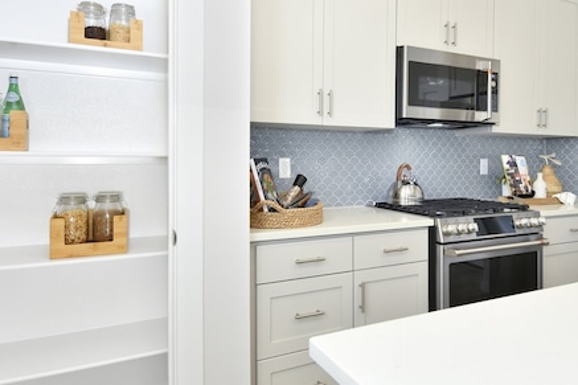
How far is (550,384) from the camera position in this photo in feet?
2.05

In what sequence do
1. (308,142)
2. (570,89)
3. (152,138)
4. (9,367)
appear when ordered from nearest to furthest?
(9,367) → (152,138) → (308,142) → (570,89)

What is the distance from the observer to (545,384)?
24.6 inches

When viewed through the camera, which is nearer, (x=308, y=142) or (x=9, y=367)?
(x=9, y=367)

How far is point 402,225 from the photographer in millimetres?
2084

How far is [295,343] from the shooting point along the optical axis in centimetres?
195

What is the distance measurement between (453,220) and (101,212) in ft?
5.27

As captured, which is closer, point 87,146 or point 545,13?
point 87,146

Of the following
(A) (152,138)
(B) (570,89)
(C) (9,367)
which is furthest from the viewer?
(B) (570,89)

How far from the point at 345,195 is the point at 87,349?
1.51 meters

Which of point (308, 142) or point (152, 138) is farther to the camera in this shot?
point (308, 142)

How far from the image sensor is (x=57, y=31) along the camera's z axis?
186 centimetres

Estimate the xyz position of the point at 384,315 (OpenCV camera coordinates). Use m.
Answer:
(0.46, 0.58, 2.11)

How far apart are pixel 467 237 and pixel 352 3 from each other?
1.36 meters

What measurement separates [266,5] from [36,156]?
1.17 metres

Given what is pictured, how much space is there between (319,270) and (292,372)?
445mm

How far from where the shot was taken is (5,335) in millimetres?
1925

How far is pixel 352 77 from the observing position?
2.26m

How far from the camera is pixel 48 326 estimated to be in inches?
77.9

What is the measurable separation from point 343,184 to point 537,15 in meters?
1.81

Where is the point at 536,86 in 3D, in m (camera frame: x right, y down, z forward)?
(1.71, -0.73, 2.85)

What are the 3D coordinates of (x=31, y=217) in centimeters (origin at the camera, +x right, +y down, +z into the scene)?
(-105, 10, 190)

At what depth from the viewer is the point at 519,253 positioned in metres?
2.39
